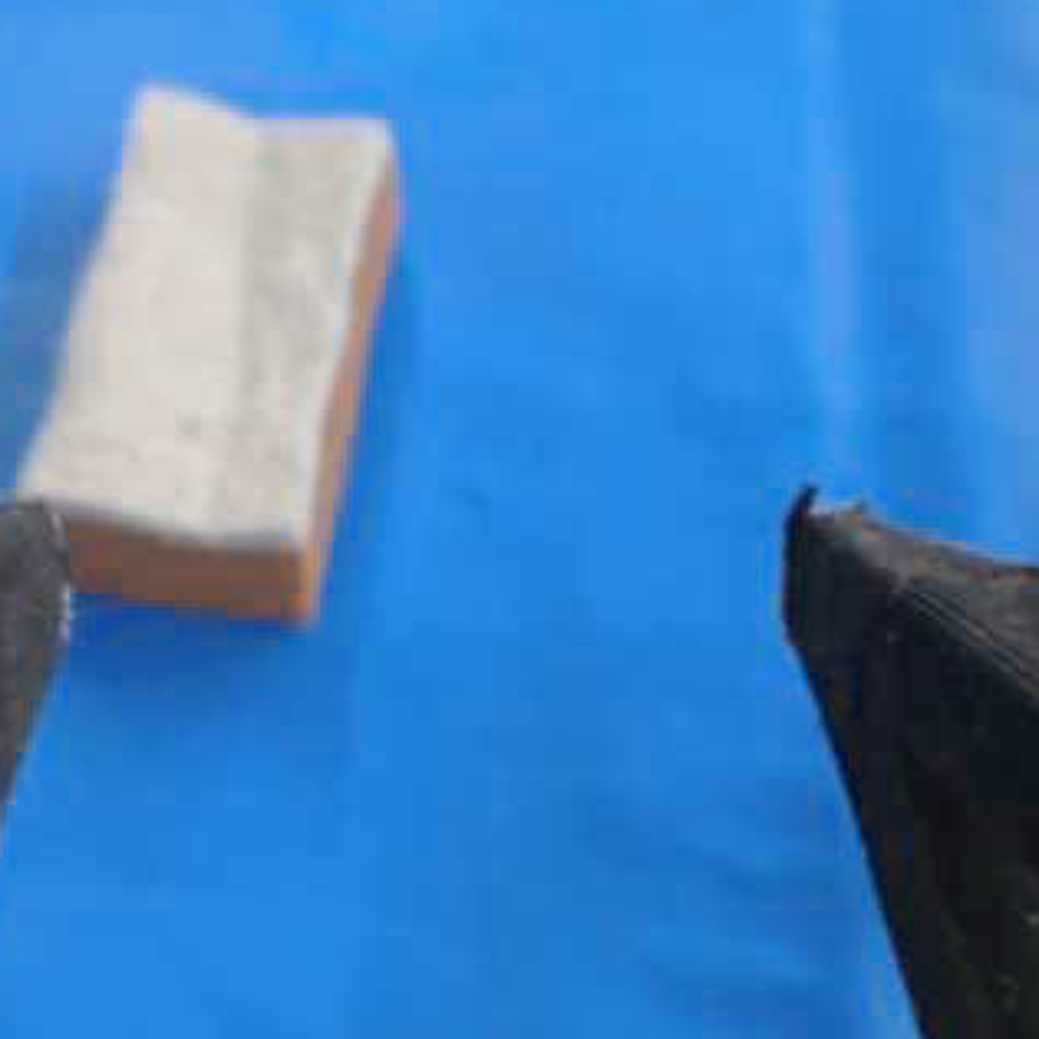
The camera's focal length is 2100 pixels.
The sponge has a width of 57 mm.
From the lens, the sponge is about 380 mm away.
